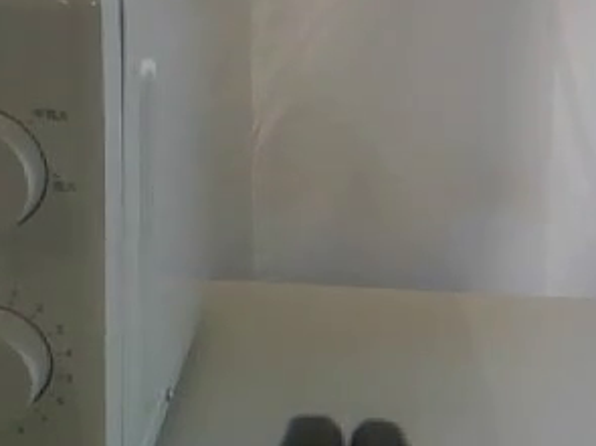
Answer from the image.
Which object lies further away from the lens, the spot at (245, 277) or the spot at (150, 303)?
The spot at (245, 277).

Which is the far one, the spot at (542, 233) or the spot at (166, 432)?
The spot at (542, 233).

Which one is closer to the lens, the spot at (489, 158) or the spot at (41, 229), in this image?
The spot at (41, 229).

